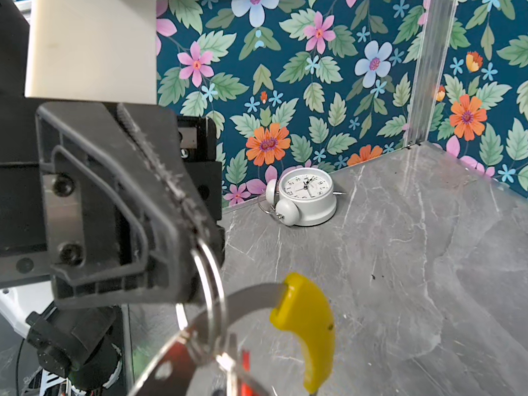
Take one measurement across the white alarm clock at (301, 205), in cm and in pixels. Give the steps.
Real size ≈ 11.6 cm
Edges: (294, 169), (306, 226)
Apparent size = √((306 − 294)² + (226 − 169)²) = 58 px
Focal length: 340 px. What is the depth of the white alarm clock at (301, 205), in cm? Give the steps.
Distance = focal length × real size ÷ apparent size = 340 × 11.6 ÷ 58 = 68.0 cm
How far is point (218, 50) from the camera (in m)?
0.614
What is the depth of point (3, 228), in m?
0.121
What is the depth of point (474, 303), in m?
0.472
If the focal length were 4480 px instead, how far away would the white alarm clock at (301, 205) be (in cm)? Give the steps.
Distance = focal length × real size ÷ apparent size = 4480 × 11.6 ÷ 58 = 896.0 cm
